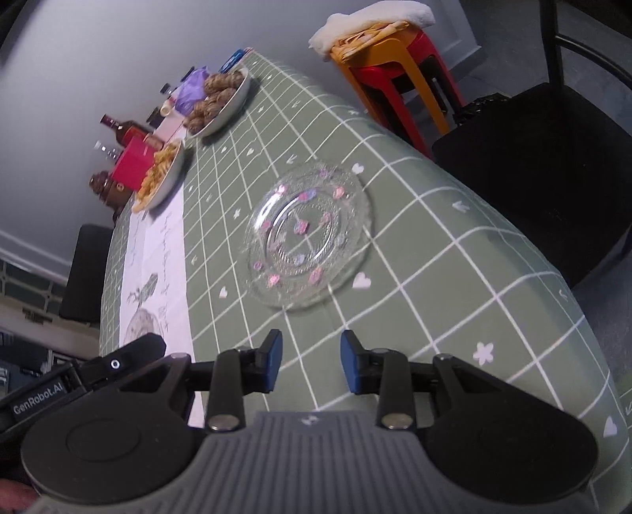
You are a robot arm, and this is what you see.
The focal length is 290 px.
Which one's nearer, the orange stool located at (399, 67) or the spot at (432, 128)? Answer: The orange stool located at (399, 67).
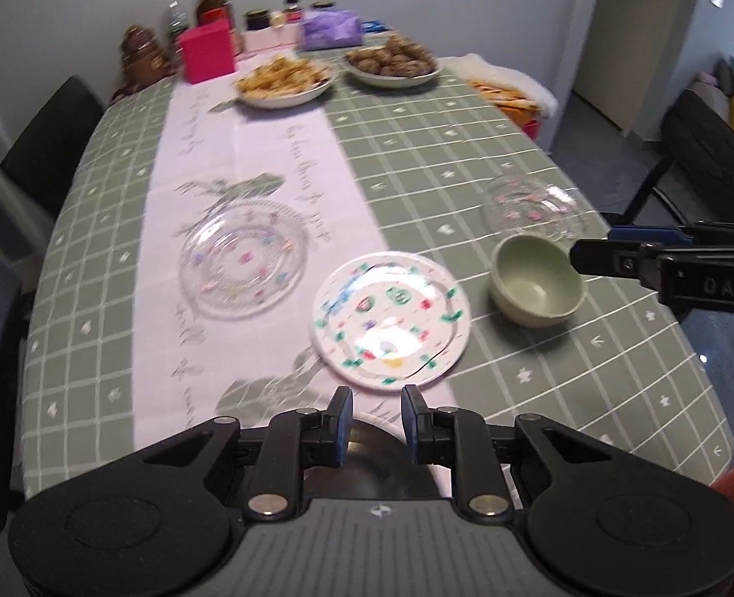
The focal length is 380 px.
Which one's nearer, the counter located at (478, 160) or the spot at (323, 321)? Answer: The spot at (323, 321).
